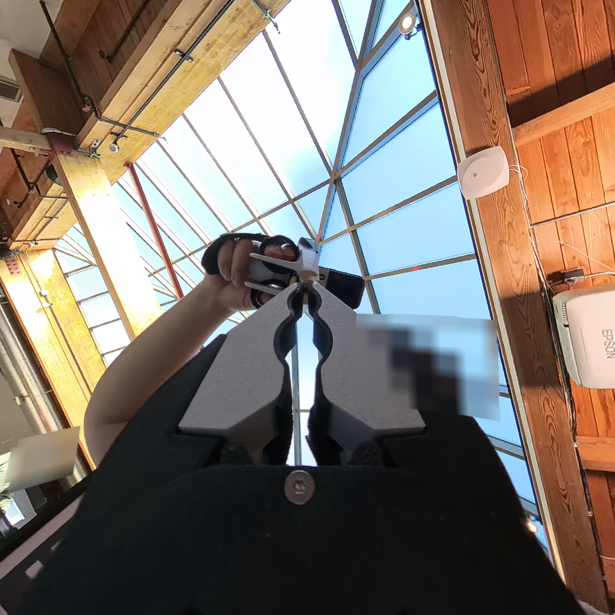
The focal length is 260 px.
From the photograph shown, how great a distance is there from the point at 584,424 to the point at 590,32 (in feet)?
9.164

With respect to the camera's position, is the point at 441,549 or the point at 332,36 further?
the point at 332,36

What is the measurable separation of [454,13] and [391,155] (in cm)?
170.0

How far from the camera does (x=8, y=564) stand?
463 mm

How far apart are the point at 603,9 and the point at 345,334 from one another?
114.86 inches

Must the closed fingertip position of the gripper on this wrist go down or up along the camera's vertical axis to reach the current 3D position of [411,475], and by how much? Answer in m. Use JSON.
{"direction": "down", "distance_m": 0.048}

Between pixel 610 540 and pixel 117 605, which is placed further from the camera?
pixel 610 540

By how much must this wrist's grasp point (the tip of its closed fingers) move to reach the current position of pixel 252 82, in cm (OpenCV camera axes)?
(-73.2, -300.7, 330.7)

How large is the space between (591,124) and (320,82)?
2788 millimetres

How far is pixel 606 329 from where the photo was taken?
131.1 centimetres

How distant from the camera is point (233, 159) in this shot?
425.9 centimetres

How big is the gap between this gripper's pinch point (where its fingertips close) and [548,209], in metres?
2.609

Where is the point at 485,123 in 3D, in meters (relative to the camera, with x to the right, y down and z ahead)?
(1.074, -1.113, 1.561)

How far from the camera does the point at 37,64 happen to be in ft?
12.065

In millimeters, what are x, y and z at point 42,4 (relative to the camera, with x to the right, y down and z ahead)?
(-3194, -3657, 3112)

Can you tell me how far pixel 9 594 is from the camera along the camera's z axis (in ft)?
1.464

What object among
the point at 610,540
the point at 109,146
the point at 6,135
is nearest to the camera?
the point at 610,540

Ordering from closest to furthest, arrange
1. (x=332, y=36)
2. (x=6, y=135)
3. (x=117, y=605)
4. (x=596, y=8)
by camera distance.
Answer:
(x=117, y=605), (x=596, y=8), (x=332, y=36), (x=6, y=135)

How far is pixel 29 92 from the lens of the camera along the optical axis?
355.2 centimetres

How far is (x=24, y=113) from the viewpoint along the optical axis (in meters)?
4.320

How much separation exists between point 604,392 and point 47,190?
7.951 meters

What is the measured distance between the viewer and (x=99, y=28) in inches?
133.50

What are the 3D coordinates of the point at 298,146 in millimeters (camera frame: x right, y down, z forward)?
(-139, -2370, 3799)

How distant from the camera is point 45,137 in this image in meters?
3.677

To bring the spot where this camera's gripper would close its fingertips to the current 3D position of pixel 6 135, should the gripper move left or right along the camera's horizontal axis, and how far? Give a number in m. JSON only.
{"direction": "left", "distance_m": 3.890}

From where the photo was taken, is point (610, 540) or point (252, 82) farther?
point (252, 82)

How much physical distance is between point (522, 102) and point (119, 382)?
2.803 meters
